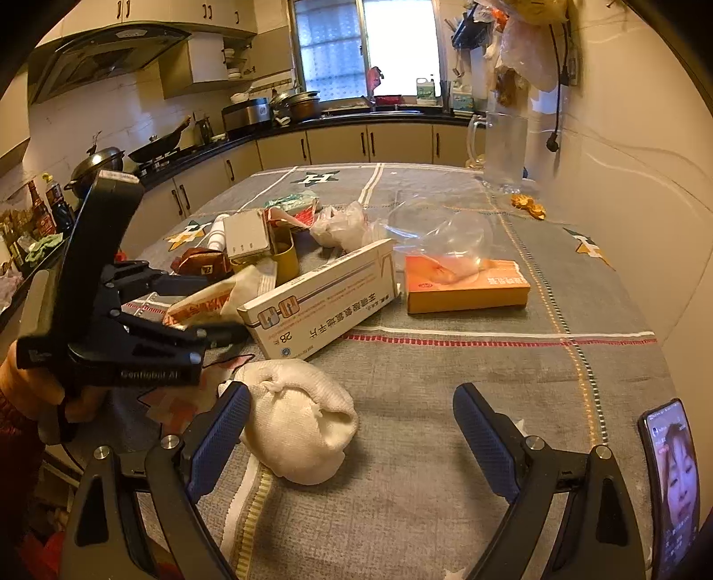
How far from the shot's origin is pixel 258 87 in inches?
62.09

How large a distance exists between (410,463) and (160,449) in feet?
0.38

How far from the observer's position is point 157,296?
0.26 metres

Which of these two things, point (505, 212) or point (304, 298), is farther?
point (505, 212)

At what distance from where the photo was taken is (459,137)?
1200 millimetres

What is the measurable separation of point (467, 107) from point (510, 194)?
5.025 feet

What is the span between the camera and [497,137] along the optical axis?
0.37 meters

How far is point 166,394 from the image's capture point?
16.2 cm

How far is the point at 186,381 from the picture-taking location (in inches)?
5.33

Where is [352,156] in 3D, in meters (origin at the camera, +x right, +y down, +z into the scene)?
(0.006, -0.885, 1.428)

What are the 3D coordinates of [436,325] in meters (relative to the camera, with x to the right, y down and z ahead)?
(0.063, 0.013, 0.196)

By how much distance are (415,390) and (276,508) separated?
0.10 meters

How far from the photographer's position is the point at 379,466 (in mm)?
124

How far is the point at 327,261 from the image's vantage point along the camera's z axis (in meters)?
0.27

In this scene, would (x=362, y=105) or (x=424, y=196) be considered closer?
(x=424, y=196)

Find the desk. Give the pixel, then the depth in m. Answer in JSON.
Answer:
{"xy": [446, 379], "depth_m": 0.159}

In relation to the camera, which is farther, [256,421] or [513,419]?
[513,419]

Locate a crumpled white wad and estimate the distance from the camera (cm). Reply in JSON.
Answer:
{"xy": [303, 424], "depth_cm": 10.4}

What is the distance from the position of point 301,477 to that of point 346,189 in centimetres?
44.0
